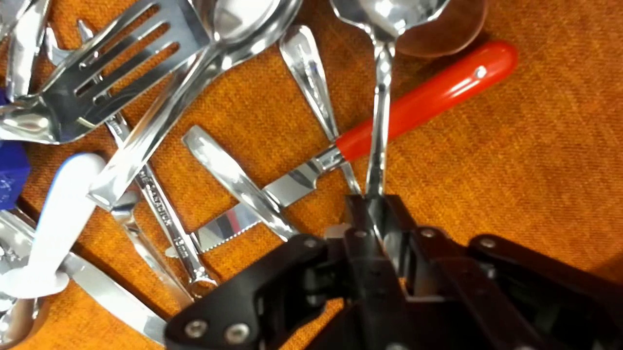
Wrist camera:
Q1. Determine the distance from the wrench @ <161, 204> to the slotted spatula @ <122, 73>. A rough figure will do. Use a full sentence.
A1. In the real scene, the wrench @ <161, 204> and the slotted spatula @ <122, 73> are separated by 7 cm, point to point.

Q2. What's the depth of the red-handled knife @ <433, 97> in this frame? A rough figure will do. Use a full sentence.
A2. The distance between the lens and the red-handled knife @ <433, 97> is 16 cm.

Q3. In three-dimensional space, how far apart are the silver spoon @ <383, 77> and the red-handled knife @ <433, 97>? A rough figure will do. Use a full sentence.
A3. A straight line from the silver spoon @ <383, 77> to the red-handled knife @ <433, 97> would be 3 cm long.

Q4. Distance of the wrench @ <161, 204> from the lens? A rough figure will do. Answer in a sentence.
A4. The distance from the camera to the wrench @ <161, 204> comes out to 20 cm.

Q5. What's the camera's distance to the slotted spatula @ <122, 73>? A rough figure will do. Use a full sentence.
A5. From where the picture was taken, the slotted spatula @ <122, 73> is about 17 cm away.

Q6. Straight-line distance, the spot at <75, 71> to the spot at <489, 198>? A rough figure will do. Use a full sentence.
A6. The real-world distance between the spot at <75, 71> and the spot at <489, 198> is approximately 22 cm.

